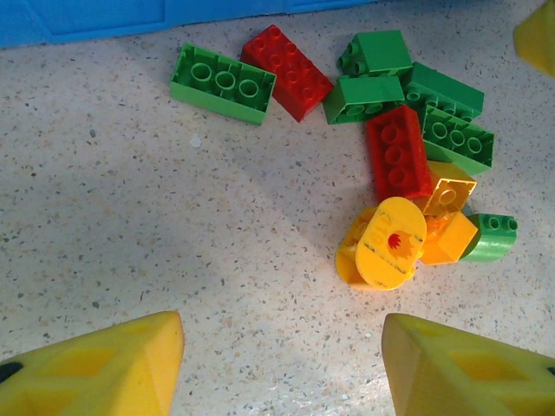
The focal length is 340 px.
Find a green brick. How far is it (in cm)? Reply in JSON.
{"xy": [211, 81], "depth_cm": 22.0}
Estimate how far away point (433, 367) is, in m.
0.064
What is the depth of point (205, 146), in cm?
22.8
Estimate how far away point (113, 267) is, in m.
0.198
